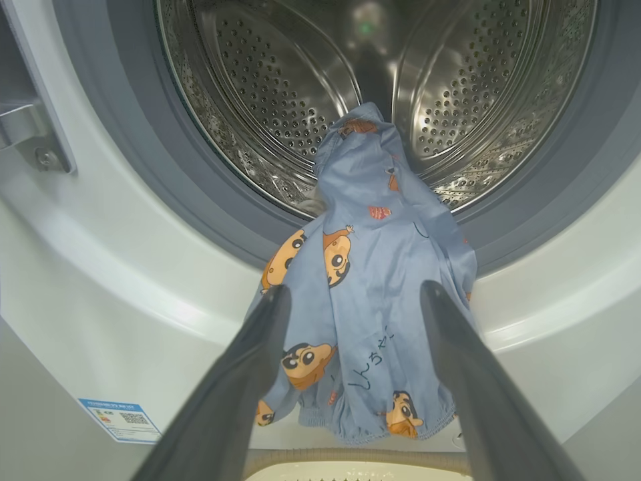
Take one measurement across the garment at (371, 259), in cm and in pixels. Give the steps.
Real size ≈ 27.4 cm
Endpoints: (339, 438), (395, 127)
Size in pixels = √((395 − 339)² + (438 − 127)²) = 316 px
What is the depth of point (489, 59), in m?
0.46
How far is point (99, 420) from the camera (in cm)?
34.1
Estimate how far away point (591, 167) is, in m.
0.20
